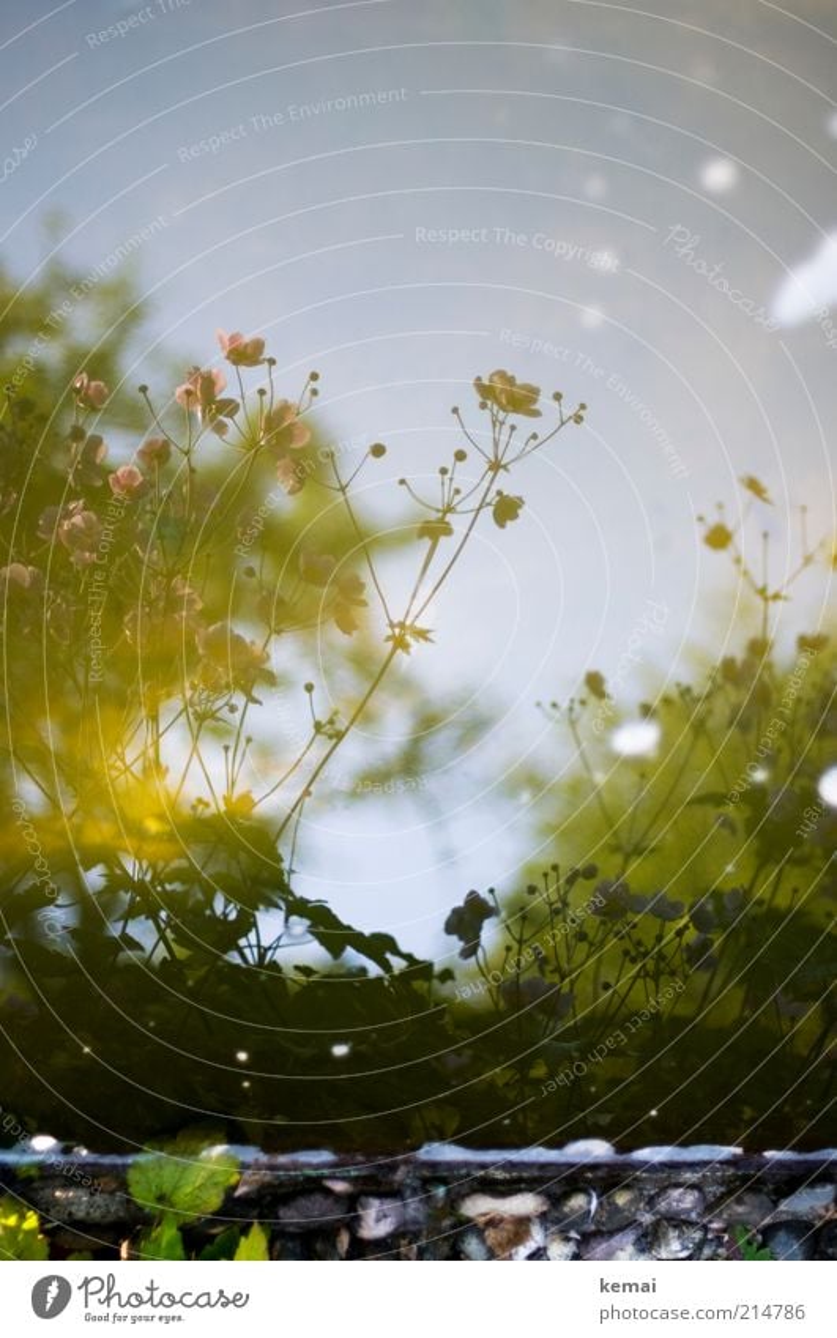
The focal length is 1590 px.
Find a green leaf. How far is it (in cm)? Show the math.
Position in the image: (183, 1181)
Edges: (128, 1187), (237, 1176)
Size in the image = √((237 − 128)² + (1187 − 1176)²) = 110 px
Real size ≈ 5.7 cm
Depth = focal length × real size / size in the image = 1590 × 5.7 / 110 = 82.4 cm
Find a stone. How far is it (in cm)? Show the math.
Position in the image: (82, 1204)
Edges: (27, 1196), (142, 1214)
Size in the image = √((142 − 27)² + (1214 − 1196)²) = 116 px
Real size ≈ 6.0 cm
Depth = focal length × real size / size in the image = 1590 × 6.0 / 116 = 82.2 cm
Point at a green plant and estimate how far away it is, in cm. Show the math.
Position in the image: (189, 1201)
Edges: (147, 1155), (248, 1259)
Size in the image = √((248 − 147)² + (1259 − 1155)²) = 145 px
Real size ≈ 7.5 cm
Depth = focal length × real size / size in the image = 1590 × 7.5 / 145 = 82.2 cm
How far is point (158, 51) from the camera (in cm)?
87.0
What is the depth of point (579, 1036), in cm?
87.0
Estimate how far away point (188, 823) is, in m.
0.854
